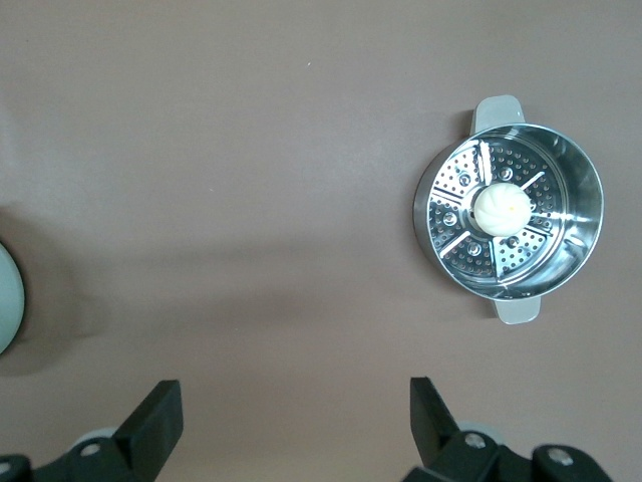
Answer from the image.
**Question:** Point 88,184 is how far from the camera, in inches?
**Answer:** 22.8in

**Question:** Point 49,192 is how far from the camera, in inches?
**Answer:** 22.8in

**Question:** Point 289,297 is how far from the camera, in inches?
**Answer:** 23.8in

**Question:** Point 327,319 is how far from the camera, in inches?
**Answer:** 24.1in

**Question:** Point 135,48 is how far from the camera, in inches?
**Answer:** 21.8in

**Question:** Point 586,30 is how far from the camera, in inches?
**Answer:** 21.7in

